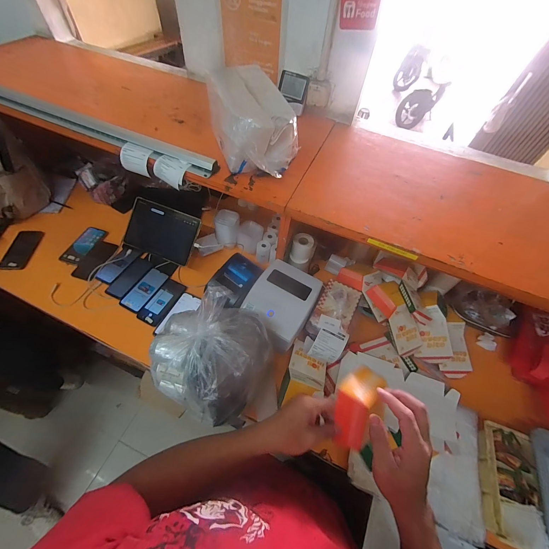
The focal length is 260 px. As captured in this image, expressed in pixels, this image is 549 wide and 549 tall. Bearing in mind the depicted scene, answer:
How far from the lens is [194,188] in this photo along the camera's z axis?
114.1cm

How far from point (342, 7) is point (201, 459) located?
101.9 centimetres

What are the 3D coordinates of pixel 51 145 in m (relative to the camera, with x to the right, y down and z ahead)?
(-0.855, -0.495, 0.997)

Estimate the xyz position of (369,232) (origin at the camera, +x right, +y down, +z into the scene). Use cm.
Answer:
(20.7, -9.2, 57.0)

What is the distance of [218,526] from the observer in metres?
0.27

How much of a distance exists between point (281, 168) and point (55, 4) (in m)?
1.15

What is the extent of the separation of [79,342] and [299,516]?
173.6cm

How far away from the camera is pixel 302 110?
31.98 inches

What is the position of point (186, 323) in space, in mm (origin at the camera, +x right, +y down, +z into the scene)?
(-208, 115, 615)

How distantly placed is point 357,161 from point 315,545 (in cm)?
77.3

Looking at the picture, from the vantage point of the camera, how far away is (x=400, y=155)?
74.7 centimetres

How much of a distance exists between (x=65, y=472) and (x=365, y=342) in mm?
1748

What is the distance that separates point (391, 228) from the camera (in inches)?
22.91

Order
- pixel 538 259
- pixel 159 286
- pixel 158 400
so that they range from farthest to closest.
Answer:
pixel 158 400 → pixel 159 286 → pixel 538 259

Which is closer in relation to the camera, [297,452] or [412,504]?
[412,504]

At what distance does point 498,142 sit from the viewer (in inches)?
67.31

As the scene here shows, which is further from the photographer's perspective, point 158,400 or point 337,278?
point 158,400

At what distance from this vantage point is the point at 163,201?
1.15m

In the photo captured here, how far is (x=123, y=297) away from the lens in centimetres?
85.6

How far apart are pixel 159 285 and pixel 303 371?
0.56 meters

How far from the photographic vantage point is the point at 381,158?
0.73 metres

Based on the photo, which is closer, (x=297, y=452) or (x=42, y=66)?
(x=297, y=452)

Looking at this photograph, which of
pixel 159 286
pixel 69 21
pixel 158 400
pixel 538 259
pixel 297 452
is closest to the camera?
pixel 297 452
